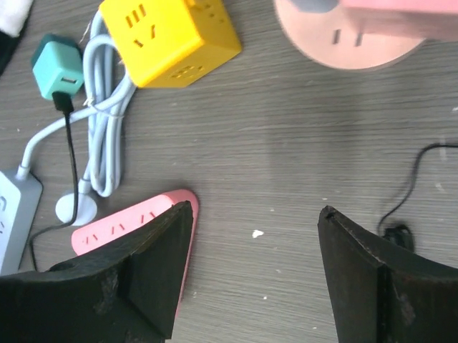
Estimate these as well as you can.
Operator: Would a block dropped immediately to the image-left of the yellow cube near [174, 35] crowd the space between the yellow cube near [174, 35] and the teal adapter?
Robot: yes
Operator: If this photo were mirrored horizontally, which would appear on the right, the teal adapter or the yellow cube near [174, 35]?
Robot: the teal adapter
